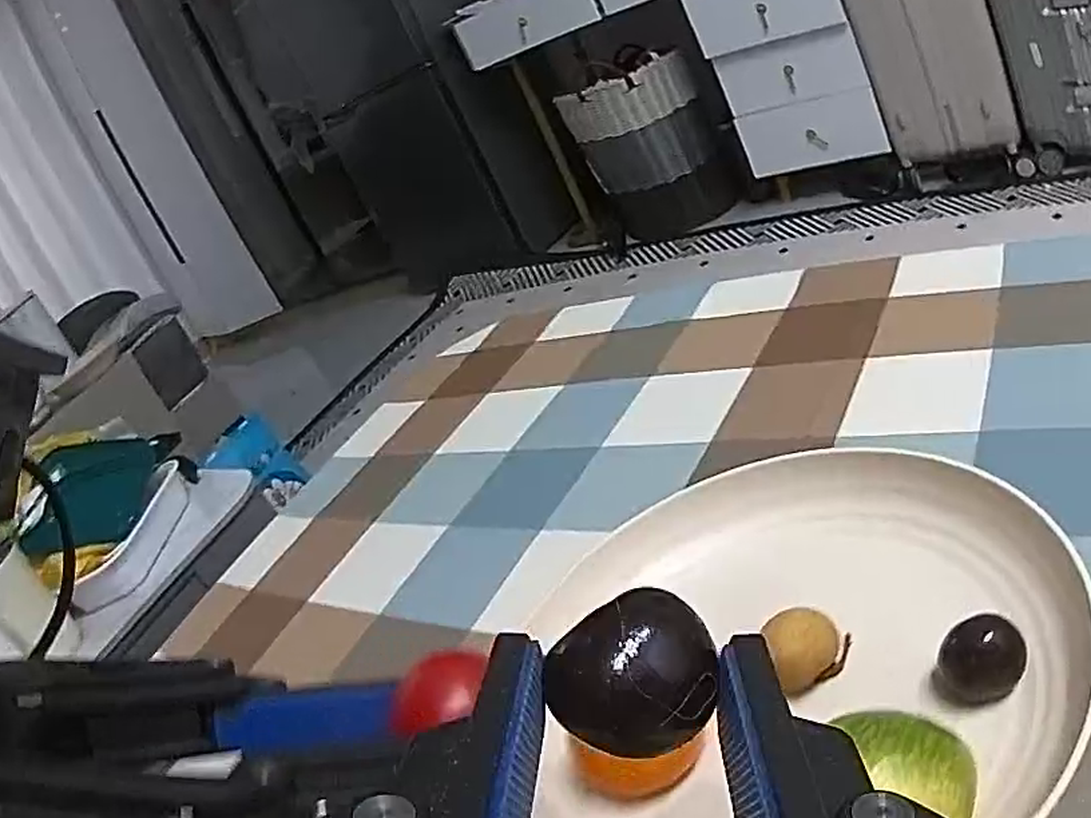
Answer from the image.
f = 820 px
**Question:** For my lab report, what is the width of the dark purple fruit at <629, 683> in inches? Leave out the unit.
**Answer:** 1.1

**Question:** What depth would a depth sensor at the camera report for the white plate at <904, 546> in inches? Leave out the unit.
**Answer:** 11.4

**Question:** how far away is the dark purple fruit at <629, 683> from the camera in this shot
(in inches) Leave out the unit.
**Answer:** 4.9

